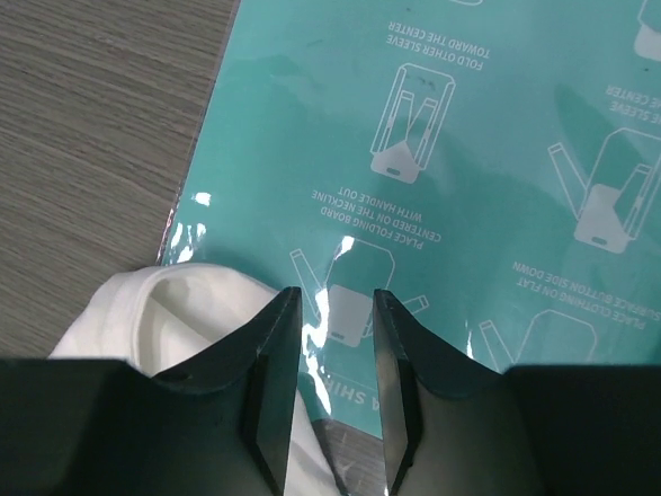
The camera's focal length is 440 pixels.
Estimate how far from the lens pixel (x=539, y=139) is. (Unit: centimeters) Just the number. 16.3
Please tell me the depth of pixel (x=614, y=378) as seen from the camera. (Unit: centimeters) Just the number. 3.3
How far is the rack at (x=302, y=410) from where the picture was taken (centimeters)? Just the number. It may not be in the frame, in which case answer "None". None
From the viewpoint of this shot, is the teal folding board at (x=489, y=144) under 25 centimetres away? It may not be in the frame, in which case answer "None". yes
